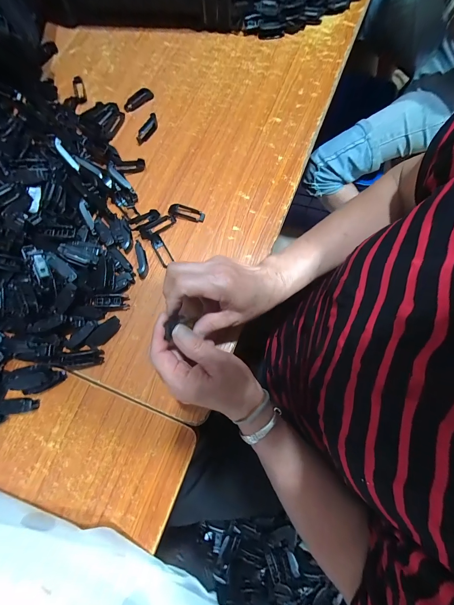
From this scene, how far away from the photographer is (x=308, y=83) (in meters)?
0.429

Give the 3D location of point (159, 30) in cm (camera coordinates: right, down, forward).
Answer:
(-13.0, -52.3, 47.2)

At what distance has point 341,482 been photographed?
0.810 feet

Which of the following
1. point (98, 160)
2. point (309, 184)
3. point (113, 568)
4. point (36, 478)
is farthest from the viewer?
point (309, 184)

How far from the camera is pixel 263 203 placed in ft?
1.255

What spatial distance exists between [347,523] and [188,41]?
2.503ft

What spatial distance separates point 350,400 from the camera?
0.216m

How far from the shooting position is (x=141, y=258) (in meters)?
0.358

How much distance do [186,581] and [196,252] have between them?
0.407 meters

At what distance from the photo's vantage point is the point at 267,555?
541 millimetres

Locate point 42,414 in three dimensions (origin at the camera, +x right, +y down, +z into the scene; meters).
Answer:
(-0.240, 0.146, 0.319)

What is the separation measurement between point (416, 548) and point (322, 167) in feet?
2.294

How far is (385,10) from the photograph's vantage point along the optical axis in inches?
25.74

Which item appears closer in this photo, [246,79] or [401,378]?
[401,378]

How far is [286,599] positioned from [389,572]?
562 millimetres

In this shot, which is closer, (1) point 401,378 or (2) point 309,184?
(1) point 401,378

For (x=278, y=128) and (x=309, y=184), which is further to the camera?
(x=309, y=184)

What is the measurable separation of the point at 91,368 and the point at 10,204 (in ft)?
0.784

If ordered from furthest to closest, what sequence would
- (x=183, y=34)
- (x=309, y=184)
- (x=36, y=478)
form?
(x=309, y=184)
(x=183, y=34)
(x=36, y=478)

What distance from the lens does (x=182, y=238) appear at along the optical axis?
1.229 feet

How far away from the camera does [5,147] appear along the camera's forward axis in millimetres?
405

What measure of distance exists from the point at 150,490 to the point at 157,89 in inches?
24.47

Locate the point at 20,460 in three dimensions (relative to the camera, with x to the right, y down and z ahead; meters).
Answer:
(-0.259, 0.199, 0.308)
